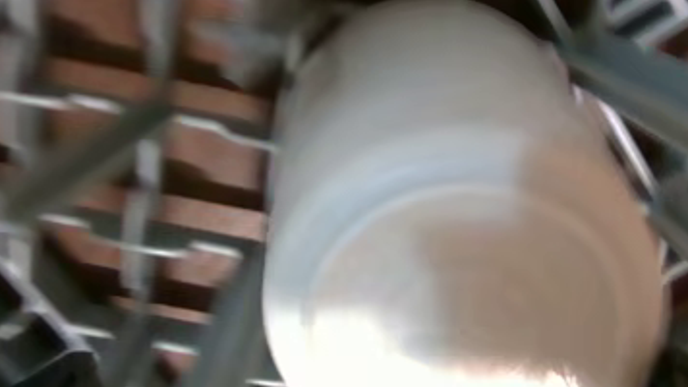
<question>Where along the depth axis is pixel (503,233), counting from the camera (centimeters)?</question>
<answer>~8.1 cm</answer>
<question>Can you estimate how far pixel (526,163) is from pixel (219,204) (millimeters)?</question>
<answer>~127 mm</answer>
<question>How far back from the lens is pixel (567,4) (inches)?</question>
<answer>~6.5 in</answer>
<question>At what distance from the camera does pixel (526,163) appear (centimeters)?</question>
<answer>~8.2 cm</answer>
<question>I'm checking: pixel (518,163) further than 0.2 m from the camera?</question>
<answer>no</answer>
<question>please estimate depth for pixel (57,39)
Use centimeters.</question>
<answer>~17.7 cm</answer>
